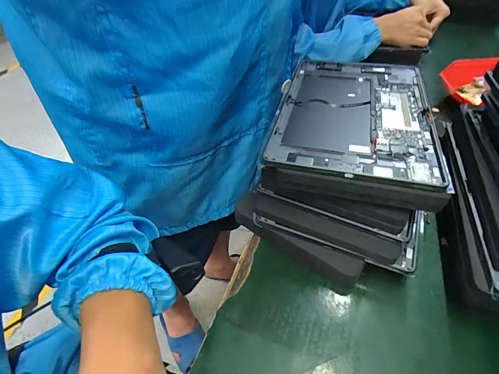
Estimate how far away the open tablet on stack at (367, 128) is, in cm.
36.5
